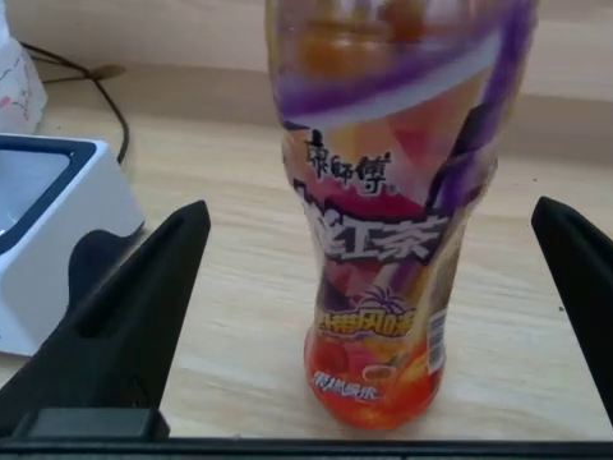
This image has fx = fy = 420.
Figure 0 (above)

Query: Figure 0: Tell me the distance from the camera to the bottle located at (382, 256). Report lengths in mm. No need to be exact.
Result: 111 mm
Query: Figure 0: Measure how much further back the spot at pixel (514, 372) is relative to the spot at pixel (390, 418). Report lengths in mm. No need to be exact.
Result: 31 mm
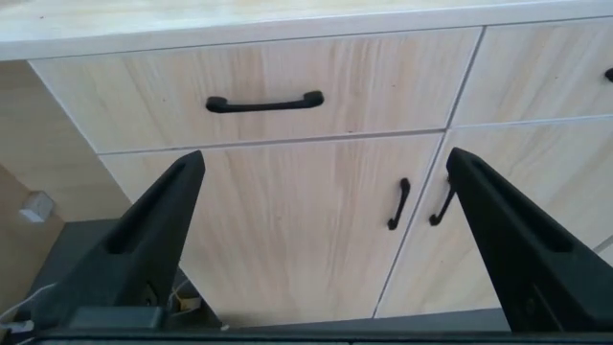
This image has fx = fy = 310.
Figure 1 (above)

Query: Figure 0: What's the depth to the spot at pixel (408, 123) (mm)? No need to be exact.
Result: 80 mm
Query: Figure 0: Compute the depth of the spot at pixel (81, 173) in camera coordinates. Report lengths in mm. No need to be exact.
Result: 245 mm
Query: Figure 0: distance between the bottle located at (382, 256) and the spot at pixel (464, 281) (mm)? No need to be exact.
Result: 158 mm
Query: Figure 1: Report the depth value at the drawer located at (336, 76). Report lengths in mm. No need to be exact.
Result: 356 mm
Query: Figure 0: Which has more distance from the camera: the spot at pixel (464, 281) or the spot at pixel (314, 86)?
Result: the spot at pixel (464, 281)
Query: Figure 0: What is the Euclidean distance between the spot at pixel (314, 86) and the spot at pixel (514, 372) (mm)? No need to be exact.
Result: 189 mm
